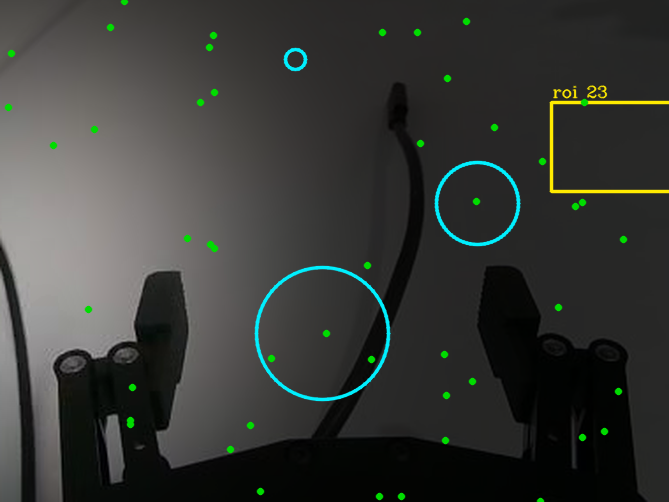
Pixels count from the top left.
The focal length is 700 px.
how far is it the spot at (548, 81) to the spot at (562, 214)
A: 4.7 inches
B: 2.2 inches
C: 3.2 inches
C
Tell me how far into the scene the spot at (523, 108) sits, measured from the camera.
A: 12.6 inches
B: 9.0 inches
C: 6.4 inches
A
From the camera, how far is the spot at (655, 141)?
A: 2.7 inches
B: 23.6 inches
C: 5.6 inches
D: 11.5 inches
D
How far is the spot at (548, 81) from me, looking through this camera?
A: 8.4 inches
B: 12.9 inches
B
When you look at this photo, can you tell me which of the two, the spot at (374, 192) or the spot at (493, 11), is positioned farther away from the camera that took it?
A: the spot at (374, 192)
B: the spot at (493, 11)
B
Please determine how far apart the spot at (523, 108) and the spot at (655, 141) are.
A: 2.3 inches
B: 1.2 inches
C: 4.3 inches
A
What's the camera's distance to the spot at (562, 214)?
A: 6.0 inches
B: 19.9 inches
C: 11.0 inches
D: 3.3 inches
C
